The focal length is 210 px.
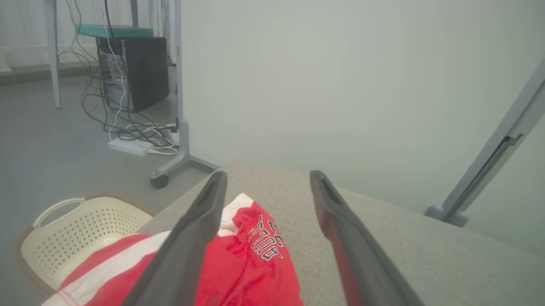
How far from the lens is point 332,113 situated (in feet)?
2.06

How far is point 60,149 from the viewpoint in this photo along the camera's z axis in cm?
98.3

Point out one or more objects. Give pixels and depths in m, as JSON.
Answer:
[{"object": "computer tower", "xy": [131, 72], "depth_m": 1.315}, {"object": "garment", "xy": [251, 264], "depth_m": 0.189}]

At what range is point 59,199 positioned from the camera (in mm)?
731

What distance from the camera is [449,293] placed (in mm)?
224

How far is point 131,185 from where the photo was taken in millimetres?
847

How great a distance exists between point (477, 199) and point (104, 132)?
169.8 cm

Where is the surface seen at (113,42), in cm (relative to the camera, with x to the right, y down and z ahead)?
(-94.7, -71.7, 119.5)

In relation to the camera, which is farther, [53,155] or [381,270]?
[53,155]

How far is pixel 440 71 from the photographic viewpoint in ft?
1.61

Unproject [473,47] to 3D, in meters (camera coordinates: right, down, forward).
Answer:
(0.455, -0.263, 0.449)

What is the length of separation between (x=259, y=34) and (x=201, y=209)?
0.66m

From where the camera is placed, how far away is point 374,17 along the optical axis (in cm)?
49.5

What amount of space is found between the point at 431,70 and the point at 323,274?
0.55m

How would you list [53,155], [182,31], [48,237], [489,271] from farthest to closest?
[53,155], [182,31], [48,237], [489,271]

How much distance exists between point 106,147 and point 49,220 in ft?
2.26

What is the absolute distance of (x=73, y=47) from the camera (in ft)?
6.29

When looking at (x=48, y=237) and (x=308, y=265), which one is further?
(x=48, y=237)
